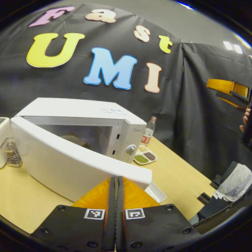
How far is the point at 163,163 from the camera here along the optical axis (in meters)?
0.614

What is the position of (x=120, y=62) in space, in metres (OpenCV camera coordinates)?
(-0.030, -0.516, 0.681)

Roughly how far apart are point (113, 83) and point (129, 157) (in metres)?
0.574

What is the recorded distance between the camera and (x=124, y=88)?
2.601 ft

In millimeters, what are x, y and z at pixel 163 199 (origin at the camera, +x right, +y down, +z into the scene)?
(148, 306, 312)

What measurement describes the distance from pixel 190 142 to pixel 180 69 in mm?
858

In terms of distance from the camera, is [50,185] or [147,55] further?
[147,55]

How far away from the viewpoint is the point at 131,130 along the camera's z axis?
39.0 centimetres

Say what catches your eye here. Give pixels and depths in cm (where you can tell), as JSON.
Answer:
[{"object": "wooden table", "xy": [7, 196]}, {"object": "small bottle", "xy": [149, 130], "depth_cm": 68.3}]

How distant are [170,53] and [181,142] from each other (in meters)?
1.060

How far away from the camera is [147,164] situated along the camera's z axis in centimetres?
57.6

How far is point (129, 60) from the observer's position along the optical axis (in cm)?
70.5

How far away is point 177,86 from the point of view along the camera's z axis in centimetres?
99.2

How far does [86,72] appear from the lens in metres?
0.600

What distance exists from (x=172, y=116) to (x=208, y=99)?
43.9 cm

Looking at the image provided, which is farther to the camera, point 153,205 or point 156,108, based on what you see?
point 156,108

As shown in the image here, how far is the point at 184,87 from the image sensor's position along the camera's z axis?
95.8cm
